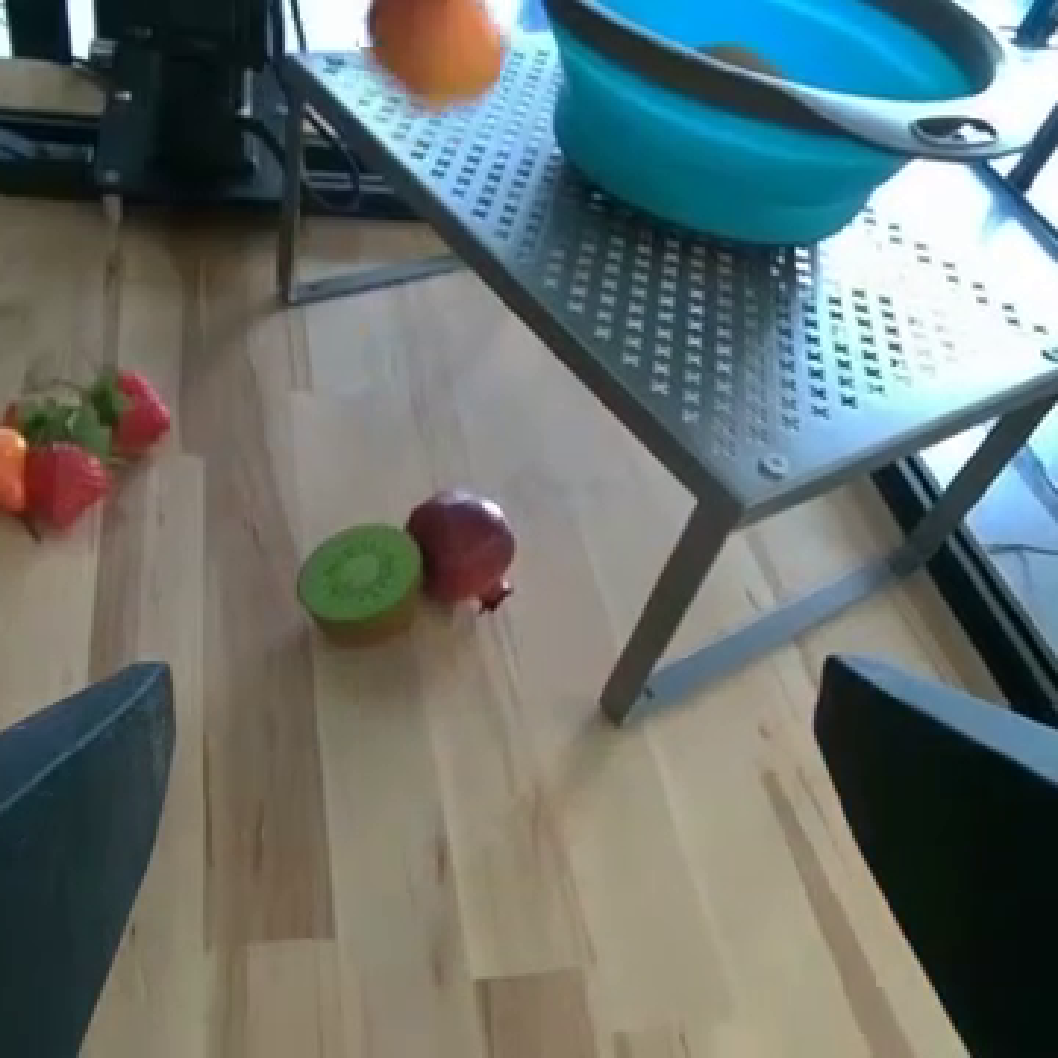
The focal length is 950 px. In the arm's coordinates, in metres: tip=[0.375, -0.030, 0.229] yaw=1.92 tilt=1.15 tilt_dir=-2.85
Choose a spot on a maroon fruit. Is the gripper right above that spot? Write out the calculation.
Maroon fruit: at (465, 545)
Going straight down, the gripper lands: below the picture
Gap right in the picture ≈ 0.032 m
Gap up in the picture ≈ 0.209 m
Picture right, in the arm's axes = (cos(yaw), sin(yaw)) = (cos(1.92), sin(1.92)) = (-0.342, 0.940)
Picture up, in the arm's axes = (-sin(yaw), cos(yaw)) = (-0.940, -0.342)
Move = gap right × picture right + gap up × picture up = 0.032 × (-0.342, 0.940) + 0.209 × (-0.940, -0.342) = (-0.207, -0.041) m
Goal = tip + move = (0.375, -0.030) + (-0.207, -0.041) = (0.168, -0.071) m
Length of the move = √((-0.207)² + (-0.041)²) = 0.211 m
Lined up (within 0.02 m)? 0.211 ≥ 0.02, so no
